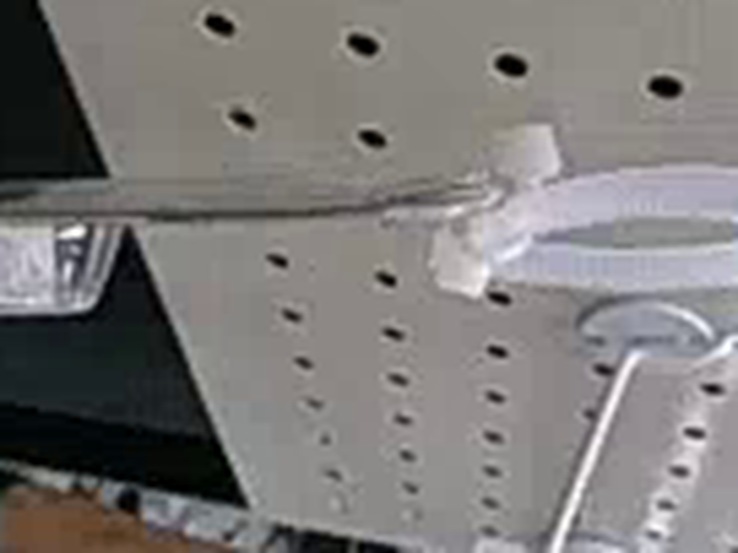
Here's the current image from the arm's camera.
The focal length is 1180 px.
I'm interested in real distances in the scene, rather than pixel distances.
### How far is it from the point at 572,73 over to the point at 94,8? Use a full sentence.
A straight line from the point at 572,73 to the point at 94,8 would be 0.097m long.

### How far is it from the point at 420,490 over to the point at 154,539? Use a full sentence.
A straight line from the point at 420,490 to the point at 154,539 would be 0.176m long.

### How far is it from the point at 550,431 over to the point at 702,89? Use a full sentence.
A straight line from the point at 550,431 to the point at 702,89 would be 0.164m long.

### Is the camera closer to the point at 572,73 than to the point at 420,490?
Yep

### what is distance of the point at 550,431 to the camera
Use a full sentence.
From where the picture was taken, the point at 550,431 is about 0.356m away.

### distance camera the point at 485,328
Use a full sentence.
The point at 485,328 appears at a camera distance of 0.310m.

